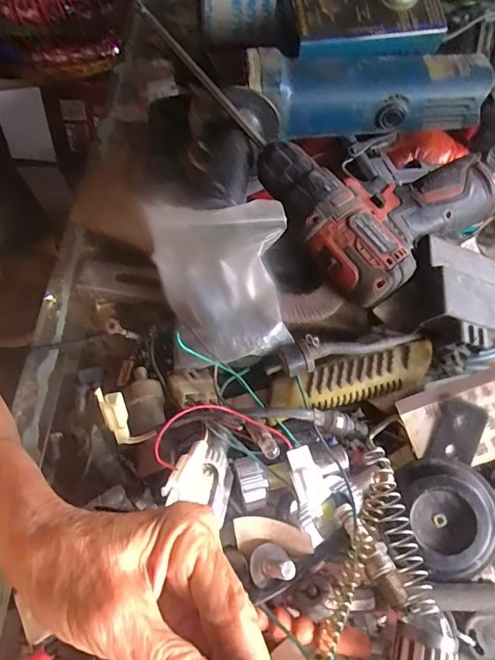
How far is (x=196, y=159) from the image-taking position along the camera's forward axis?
0.466 meters

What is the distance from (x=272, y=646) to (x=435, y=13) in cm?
53.1

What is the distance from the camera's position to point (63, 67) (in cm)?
118.6

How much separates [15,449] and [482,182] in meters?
0.389

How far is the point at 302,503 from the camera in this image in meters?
0.280

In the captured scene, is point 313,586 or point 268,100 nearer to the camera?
point 313,586

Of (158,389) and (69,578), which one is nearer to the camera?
(69,578)

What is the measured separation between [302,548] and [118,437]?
12.7cm

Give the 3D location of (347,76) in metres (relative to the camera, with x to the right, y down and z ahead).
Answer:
(0.091, -0.230, 0.425)

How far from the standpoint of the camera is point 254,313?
0.313 meters

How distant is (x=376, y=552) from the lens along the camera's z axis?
259 millimetres

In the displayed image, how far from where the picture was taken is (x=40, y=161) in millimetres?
1114

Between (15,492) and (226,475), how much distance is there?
12.0 centimetres

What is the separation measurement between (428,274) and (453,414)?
0.337 ft

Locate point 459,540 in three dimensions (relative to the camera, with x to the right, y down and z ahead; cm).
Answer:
(11.9, 11.9, 26.5)

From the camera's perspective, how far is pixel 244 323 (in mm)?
311

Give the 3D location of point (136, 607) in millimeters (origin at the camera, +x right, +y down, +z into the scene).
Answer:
(-43, 108, 183)

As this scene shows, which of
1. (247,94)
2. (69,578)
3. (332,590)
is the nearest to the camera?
(69,578)

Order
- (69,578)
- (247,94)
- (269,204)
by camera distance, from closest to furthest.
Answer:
1. (69,578)
2. (269,204)
3. (247,94)

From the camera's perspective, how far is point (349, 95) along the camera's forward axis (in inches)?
16.67

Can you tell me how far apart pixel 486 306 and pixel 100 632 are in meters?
0.302

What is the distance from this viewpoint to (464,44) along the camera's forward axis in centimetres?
45.6

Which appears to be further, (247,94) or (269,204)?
(247,94)
